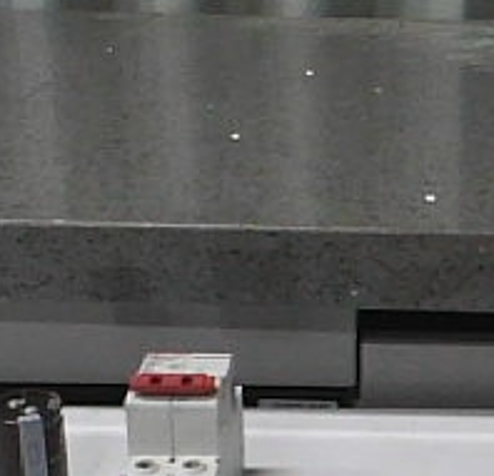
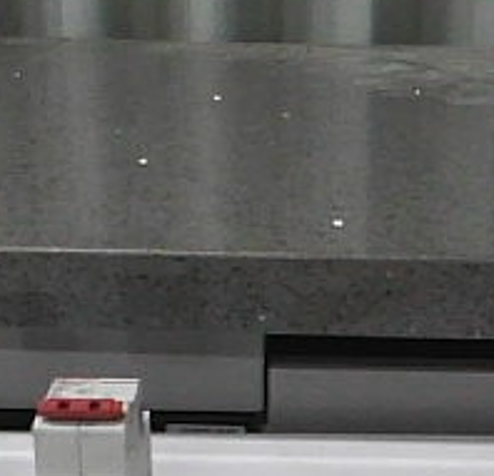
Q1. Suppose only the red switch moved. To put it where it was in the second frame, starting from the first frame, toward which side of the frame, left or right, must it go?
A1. left

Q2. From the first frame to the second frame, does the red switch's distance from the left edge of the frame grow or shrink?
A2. shrink

